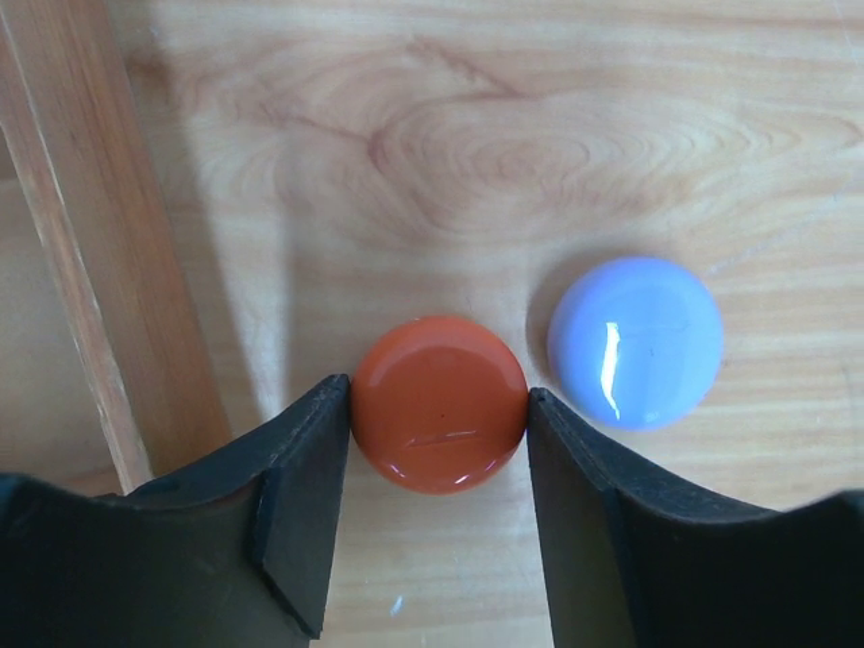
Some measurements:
Tell me if the orange disc seen at (439, 390) would slide into a 1 in opening without touching the sides. Yes or no? No
Guess how far the orange disc seen at (439, 390) is from the lens. Answer in inches. 5.3
